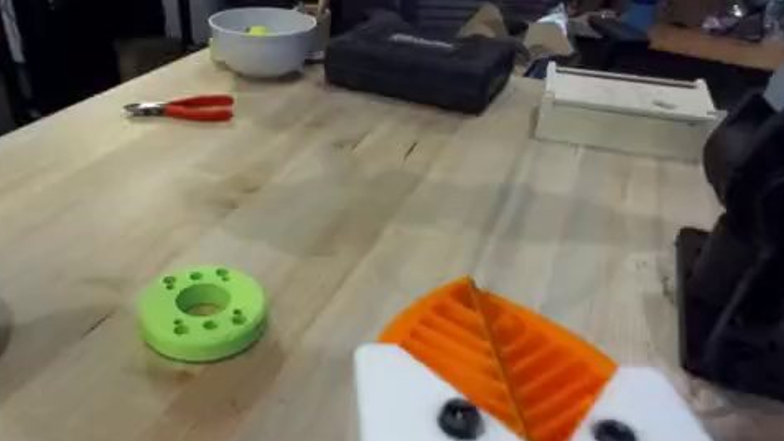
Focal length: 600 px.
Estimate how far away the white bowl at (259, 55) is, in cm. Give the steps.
True span ≈ 13.4 cm
Opposite edges: (213, 42), (310, 42)
Span in the image = 310 − 213 = 97 px
Distance from the camera = focal length × true span / span in the image = 600 × 13.4 / 97 = 82.9 cm
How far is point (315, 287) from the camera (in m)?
0.473
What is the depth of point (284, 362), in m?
0.404
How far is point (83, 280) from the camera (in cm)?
46.8
